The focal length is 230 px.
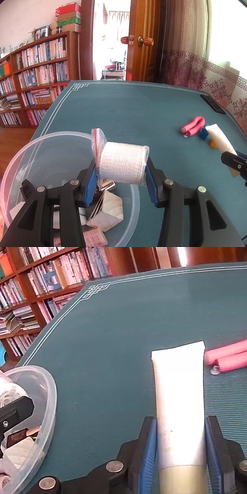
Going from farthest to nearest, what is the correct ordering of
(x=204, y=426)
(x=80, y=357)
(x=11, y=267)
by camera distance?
(x=11, y=267)
(x=80, y=357)
(x=204, y=426)

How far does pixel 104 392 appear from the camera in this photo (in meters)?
0.278

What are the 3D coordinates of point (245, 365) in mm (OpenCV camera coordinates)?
(131, -5, 217)

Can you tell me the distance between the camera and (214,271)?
0.435 meters

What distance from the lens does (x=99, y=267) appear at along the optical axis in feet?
4.035

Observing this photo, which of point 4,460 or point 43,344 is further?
point 43,344

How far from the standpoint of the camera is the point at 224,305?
0.324 meters

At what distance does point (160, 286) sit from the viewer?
455 millimetres

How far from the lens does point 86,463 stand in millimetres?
214

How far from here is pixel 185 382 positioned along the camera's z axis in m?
0.118

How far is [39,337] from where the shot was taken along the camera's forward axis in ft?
1.591

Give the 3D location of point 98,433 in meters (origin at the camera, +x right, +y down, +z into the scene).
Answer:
(-0.029, 0.067, 0.236)

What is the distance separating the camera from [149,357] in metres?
0.295

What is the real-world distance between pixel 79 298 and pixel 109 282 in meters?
0.095

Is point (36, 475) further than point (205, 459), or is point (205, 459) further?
point (36, 475)

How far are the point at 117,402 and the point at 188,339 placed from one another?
0.421 feet

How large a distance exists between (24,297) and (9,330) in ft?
1.261

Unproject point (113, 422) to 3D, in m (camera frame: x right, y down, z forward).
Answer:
(-0.012, 0.055, 0.239)

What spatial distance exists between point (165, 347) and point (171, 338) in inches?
0.83

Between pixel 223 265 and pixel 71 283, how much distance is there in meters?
1.149

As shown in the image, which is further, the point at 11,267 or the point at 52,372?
the point at 11,267

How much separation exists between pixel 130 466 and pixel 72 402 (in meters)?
0.218

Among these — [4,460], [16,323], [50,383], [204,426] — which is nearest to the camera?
[204,426]
